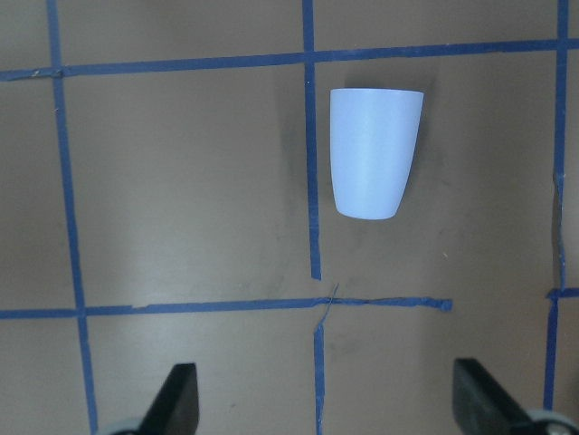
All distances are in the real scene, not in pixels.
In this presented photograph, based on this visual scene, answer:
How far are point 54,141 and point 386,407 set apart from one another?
0.43 metres

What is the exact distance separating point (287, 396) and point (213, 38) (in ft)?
1.21

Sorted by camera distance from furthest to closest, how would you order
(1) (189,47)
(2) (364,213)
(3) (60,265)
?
1. (3) (60,265)
2. (1) (189,47)
3. (2) (364,213)

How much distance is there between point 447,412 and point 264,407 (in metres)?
0.19

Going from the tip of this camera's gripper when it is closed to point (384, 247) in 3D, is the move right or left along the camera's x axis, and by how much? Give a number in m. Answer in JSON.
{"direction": "right", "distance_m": 0.082}

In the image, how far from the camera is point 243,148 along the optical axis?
1.359ft

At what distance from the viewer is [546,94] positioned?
0.40 meters

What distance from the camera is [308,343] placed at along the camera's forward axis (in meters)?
0.43

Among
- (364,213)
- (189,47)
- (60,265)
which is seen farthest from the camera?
(60,265)

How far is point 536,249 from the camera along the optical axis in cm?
41.9

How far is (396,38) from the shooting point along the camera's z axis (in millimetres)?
400

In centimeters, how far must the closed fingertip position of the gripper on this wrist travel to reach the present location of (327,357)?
29.0

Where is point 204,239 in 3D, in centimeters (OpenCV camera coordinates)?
(-8.7, 2.1, 42.5)

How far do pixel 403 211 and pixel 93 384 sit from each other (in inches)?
14.63

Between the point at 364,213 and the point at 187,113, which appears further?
the point at 187,113

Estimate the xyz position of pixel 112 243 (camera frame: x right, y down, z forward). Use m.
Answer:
(-0.182, 0.024, 0.428)

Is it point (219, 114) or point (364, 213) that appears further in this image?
point (219, 114)

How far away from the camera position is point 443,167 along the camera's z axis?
41.3cm

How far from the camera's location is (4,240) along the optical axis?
0.43 m

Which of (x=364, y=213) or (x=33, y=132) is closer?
(x=364, y=213)

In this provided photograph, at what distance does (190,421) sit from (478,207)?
1.190ft

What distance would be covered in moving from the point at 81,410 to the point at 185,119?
328 mm

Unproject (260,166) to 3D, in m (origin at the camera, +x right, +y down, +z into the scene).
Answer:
(-0.030, -0.052, 0.416)

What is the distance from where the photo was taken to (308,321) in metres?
0.43

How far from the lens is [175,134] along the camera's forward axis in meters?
0.41

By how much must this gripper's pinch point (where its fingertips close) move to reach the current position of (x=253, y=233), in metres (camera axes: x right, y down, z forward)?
(-0.050, -0.044, 0.263)

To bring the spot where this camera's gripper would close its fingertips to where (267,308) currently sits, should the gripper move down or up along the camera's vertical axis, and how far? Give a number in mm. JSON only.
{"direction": "down", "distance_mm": 34}
